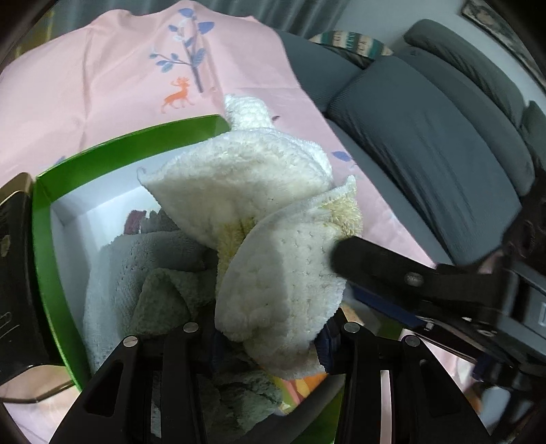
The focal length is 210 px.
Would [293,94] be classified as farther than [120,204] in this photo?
Yes

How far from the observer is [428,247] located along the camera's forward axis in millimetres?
395

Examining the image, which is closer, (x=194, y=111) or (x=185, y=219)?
(x=185, y=219)

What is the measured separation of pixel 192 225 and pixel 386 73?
28.41 inches

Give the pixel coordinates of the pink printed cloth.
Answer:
(102, 85)

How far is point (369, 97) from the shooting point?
468mm

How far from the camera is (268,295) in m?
0.072

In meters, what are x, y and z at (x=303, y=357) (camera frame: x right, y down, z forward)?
(0.014, 0.052, 0.077)

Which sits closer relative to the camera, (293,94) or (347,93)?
(293,94)

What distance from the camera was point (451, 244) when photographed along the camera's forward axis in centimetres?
40.2

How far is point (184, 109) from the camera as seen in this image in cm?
28.7

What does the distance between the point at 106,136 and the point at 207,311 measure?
314 millimetres

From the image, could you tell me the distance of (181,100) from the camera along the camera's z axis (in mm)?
288

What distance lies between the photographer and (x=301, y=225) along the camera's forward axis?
77 millimetres

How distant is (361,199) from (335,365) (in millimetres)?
332

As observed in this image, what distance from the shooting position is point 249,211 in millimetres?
88

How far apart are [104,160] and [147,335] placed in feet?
0.538

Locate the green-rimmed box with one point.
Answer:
[44, 246]

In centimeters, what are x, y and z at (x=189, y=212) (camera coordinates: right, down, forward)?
(-3.8, -1.0, 9.2)
